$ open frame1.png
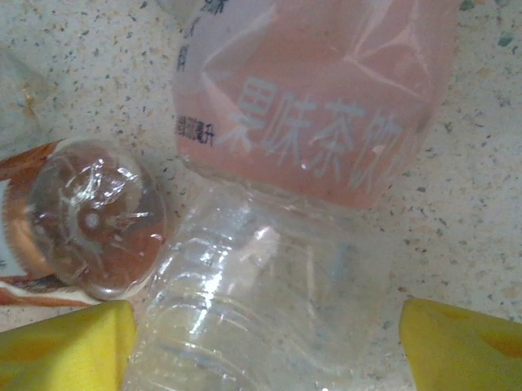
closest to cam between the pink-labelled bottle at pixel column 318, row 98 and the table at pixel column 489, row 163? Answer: the pink-labelled bottle
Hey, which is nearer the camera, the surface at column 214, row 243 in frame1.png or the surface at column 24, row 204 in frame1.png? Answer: the surface at column 24, row 204 in frame1.png
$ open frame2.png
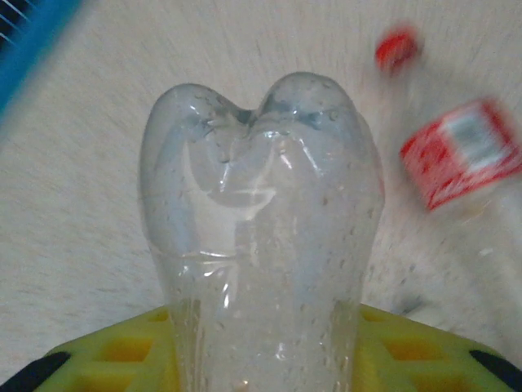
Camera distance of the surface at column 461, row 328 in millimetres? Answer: 205 mm
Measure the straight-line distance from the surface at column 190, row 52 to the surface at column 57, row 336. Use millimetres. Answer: 291 mm
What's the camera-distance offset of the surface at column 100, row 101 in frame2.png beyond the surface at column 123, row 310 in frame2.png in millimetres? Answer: 65 mm
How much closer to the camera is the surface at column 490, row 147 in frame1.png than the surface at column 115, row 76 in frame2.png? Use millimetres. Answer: 229 mm
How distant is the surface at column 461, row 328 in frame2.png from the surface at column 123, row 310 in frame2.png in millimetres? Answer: 254 mm
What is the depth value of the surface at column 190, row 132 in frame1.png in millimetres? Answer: 73 mm
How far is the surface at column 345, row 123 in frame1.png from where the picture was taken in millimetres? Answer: 65 mm
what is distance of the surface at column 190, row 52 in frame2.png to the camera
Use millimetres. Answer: 318 mm
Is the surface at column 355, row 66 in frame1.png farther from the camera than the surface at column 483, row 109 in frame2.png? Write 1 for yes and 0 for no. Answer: 0
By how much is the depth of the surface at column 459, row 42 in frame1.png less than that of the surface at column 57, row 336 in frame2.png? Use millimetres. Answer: 170 mm
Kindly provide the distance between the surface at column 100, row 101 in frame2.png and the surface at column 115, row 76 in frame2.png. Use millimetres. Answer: 30 mm
